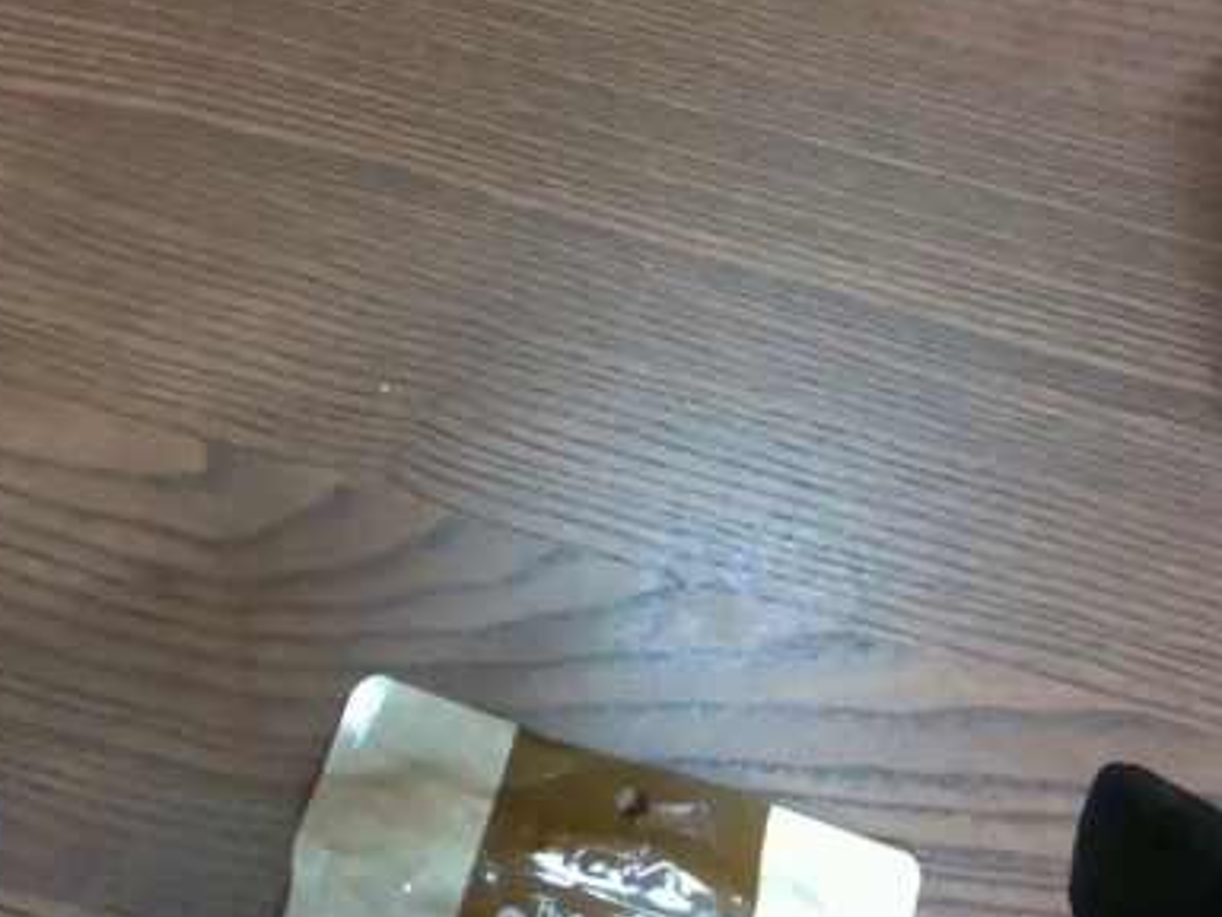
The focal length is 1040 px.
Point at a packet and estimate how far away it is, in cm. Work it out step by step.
Location: (545, 883)
Edge pixels: (294, 853), (898, 853)
Size in pixels = 898 - 294 = 604 px
Real size ≈ 15.6 cm
Distance from the camera = focal length × real size / size in pixels = 1040 × 15.6 / 604 = 26.9 cm
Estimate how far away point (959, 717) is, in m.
0.28
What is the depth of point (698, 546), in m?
0.28
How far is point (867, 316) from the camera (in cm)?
29.3
